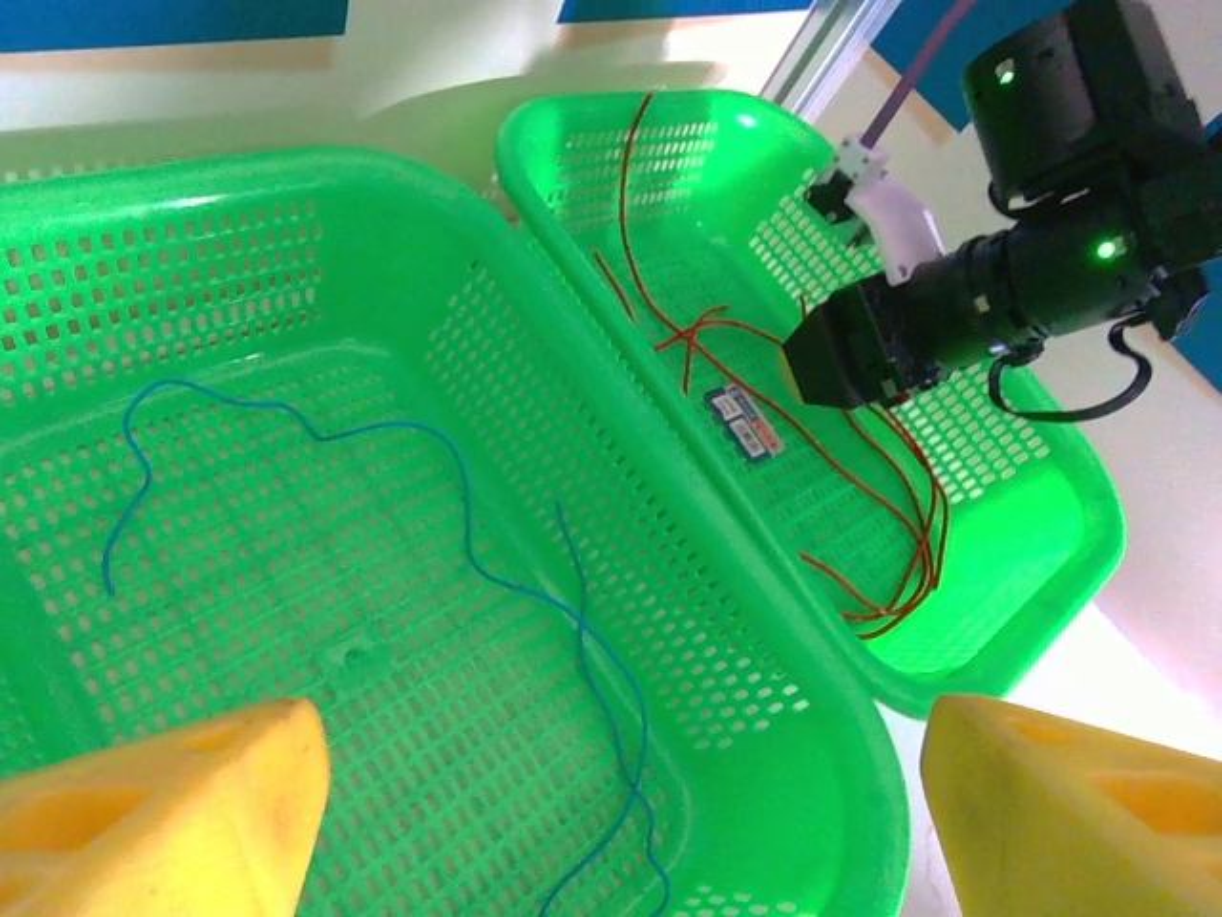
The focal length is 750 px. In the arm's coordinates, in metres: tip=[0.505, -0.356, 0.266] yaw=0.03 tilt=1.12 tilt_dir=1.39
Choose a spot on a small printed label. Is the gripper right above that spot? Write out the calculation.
Small printed label: pixel (757, 438)
Where the gripper would land: (363, 908)
Error right in the picture ≈ 0.190 m
Error up in the picture ≈ 0.259 m
Picture right, in the arm's axes = (cos(yaw), sin(yaw)) = (cos(0.03), sin(0.03)) = (1.000, 0.030)
Picture up, in the arm's axes = (-sin(yaw), cos(yaw)) = (-0.030, 1.000)
Move = error right * picture right + error up * picture up = 0.190 * (1.000, 0.030) + 0.259 * (-0.030, 1.000) = (0.182, 0.265) m
Target = tip + move = (0.505, -0.356) + (0.182, 0.265) = (0.687, -0.091) m
Length of the move = sqrt(0.182^2 + 0.265^2) = 0.321 m
Lined up (within 0.02 m)? 0.321 >= 0.02, so no
